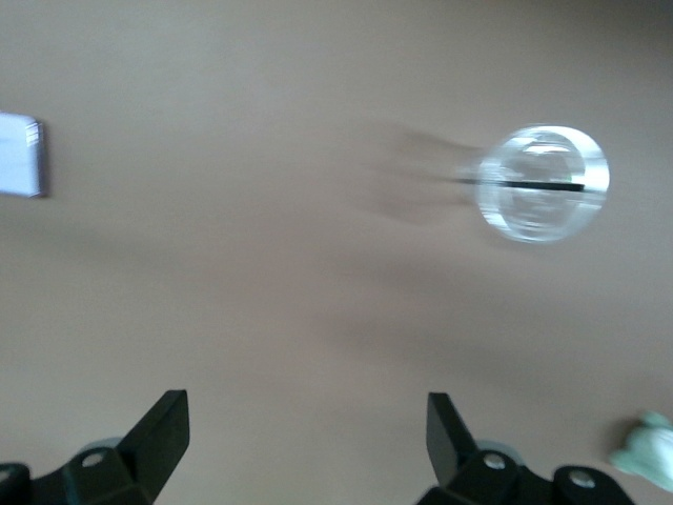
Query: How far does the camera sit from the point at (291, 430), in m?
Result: 0.553m
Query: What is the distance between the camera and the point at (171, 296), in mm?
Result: 502mm
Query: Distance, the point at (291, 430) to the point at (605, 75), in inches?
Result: 22.8in
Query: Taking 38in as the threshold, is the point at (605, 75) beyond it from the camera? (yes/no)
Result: No
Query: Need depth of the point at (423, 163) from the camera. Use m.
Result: 0.468m
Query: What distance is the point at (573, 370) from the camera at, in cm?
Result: 53.7cm
